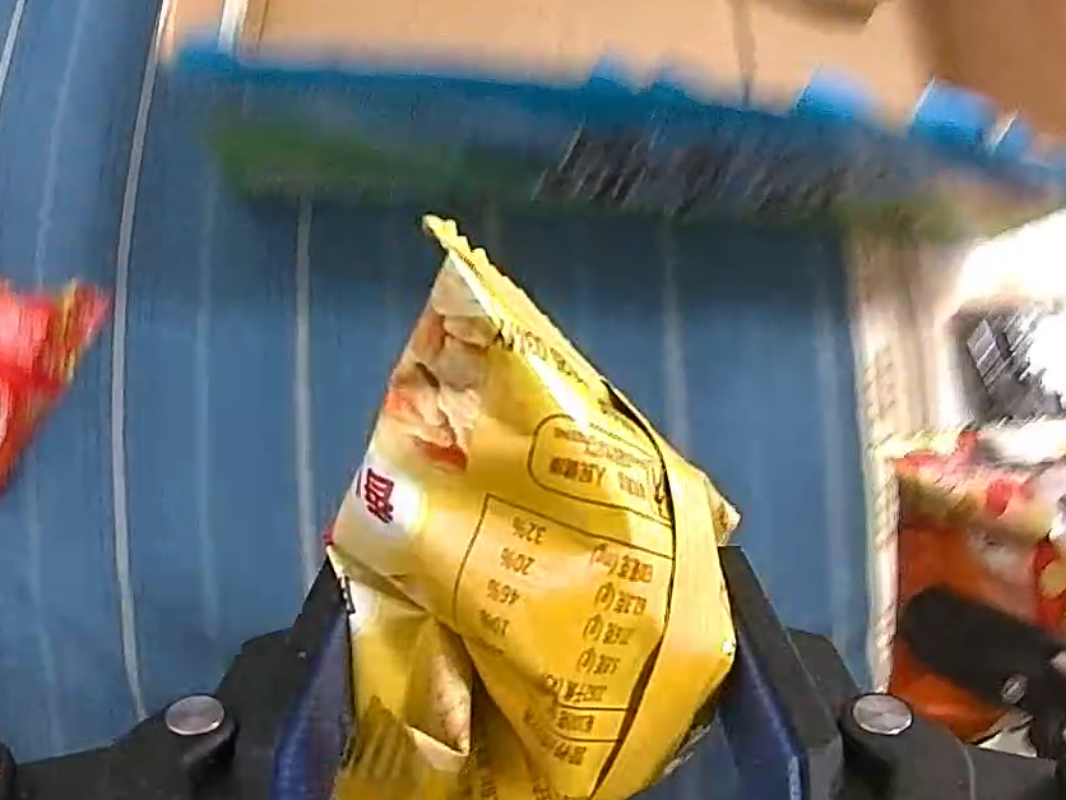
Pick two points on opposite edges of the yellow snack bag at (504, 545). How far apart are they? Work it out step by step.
Real span ≈ 5.3 cm
Opposite edges: (328, 544), (726, 548)
Apparent span = √((726 - 328)² + (548 - 544)²) = 398 px
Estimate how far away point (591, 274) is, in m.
0.287
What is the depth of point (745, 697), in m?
0.089
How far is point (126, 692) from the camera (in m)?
0.229
